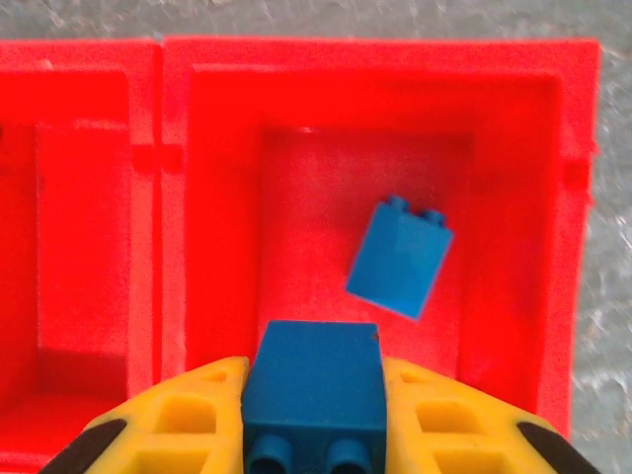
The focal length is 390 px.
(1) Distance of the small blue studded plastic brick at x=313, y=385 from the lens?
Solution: approximately 7.2 centimetres
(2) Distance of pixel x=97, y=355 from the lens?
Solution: approximately 20.4 centimetres
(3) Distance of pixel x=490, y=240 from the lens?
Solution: approximately 14.7 centimetres
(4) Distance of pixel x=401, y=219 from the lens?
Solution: approximately 15.0 centimetres
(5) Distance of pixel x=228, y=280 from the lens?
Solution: approximately 14.6 centimetres
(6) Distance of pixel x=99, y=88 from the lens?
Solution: approximately 12.4 centimetres
